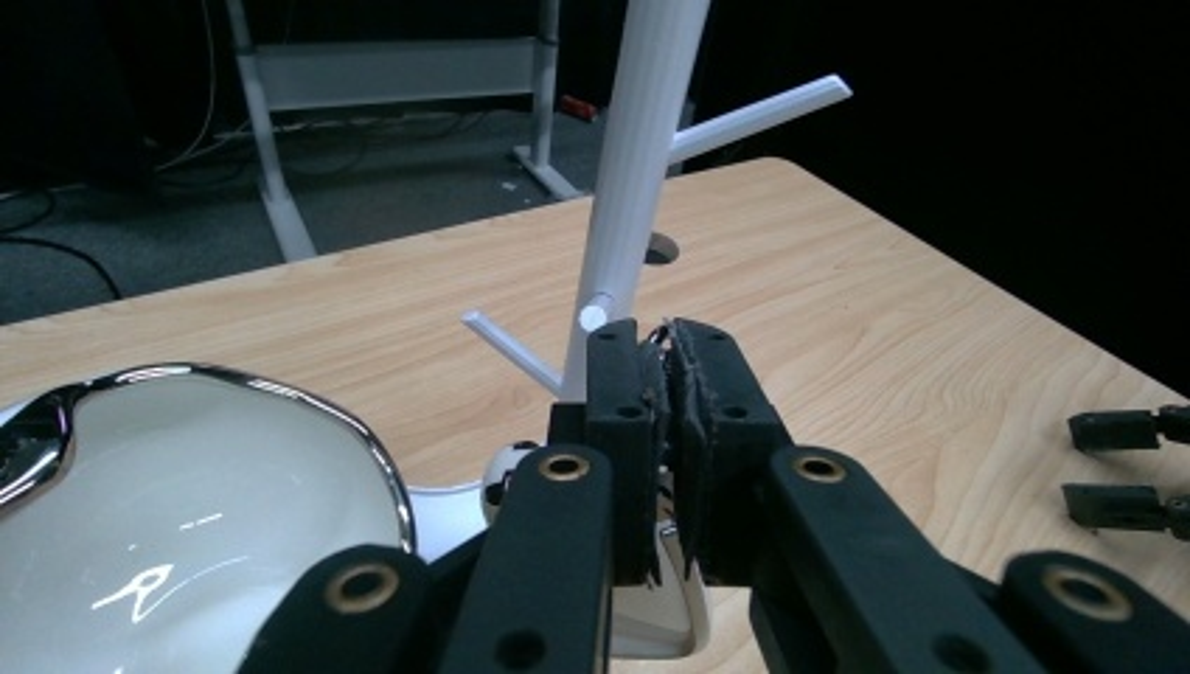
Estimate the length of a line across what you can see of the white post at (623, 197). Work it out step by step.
Actual size ~ 1.8 cm
Opposite edges: (595, 190), (654, 205)
Size in the image = sqrt((654 - 595)**2 + (205 - 190)**2) = 61 px
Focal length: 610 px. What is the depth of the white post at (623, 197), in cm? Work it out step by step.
Depth = focal length * actual size / size in the image = 610 * 1.8 / 61 = 18.0 cm
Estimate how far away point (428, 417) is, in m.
0.329
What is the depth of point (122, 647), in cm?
20.1
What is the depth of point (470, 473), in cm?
30.6
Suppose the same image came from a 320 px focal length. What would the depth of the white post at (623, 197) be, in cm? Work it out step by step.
Depth = focal length * actual size / size in the image = 320 * 1.8 / 61 = 9.4 cm
